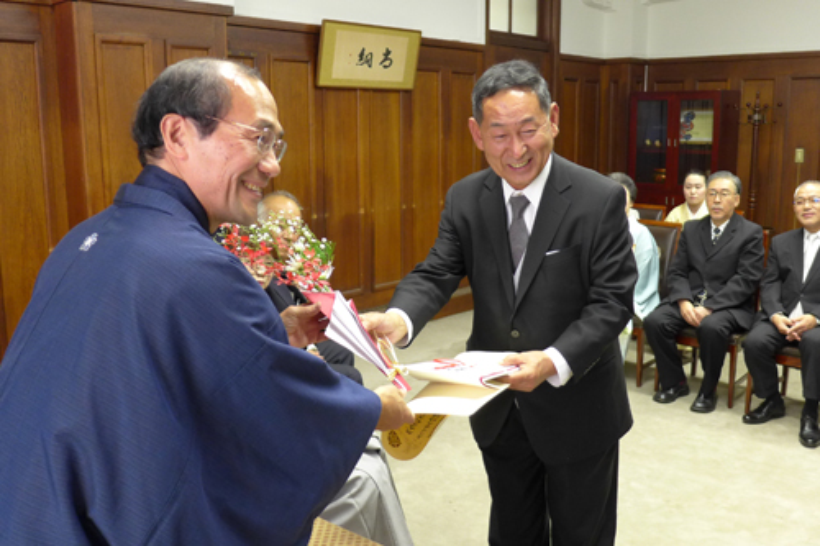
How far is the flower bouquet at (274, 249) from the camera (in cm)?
187.4
